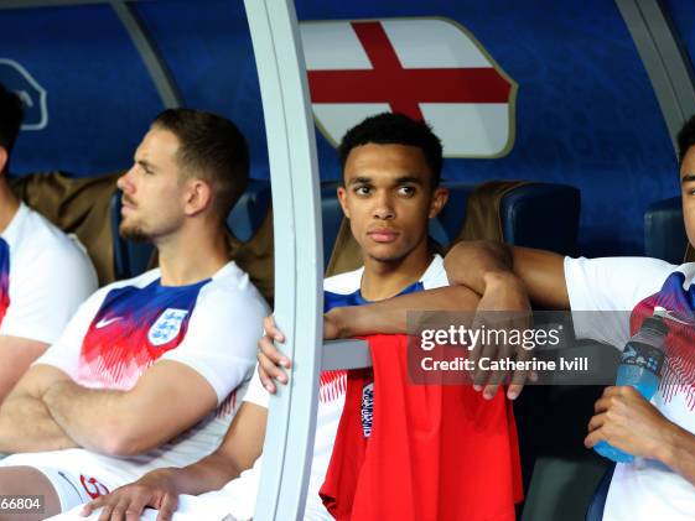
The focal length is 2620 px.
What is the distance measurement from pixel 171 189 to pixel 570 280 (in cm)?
181

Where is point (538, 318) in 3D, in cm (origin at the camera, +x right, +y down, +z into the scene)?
(40, 12, 551)

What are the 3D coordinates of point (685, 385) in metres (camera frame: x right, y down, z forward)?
(0.65, 0.24, 5.06)

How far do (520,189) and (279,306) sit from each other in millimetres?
1697

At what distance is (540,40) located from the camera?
276 inches

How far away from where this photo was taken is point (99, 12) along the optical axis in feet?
28.7

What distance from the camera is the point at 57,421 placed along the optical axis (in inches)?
259

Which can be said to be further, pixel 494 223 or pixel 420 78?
pixel 420 78

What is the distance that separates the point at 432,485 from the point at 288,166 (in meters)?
0.74

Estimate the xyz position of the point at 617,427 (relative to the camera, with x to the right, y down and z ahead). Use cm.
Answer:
(50, 31, 487)

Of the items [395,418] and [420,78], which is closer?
[395,418]

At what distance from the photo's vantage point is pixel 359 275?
6.34 m

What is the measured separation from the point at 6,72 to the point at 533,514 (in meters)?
4.89

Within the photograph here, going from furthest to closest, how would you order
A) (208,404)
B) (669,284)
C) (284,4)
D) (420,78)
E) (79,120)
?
(79,120) → (420,78) → (208,404) → (669,284) → (284,4)

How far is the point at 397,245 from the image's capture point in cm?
602

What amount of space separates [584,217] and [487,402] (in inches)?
89.7

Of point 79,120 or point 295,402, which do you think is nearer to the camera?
point 295,402

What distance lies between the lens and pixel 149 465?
21.5 ft

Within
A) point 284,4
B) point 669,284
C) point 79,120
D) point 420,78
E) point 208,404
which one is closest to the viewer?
point 284,4

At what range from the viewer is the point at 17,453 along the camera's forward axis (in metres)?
6.84

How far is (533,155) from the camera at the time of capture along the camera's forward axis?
742 centimetres

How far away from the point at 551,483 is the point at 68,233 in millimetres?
3484

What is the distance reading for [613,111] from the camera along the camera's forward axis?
6987 mm
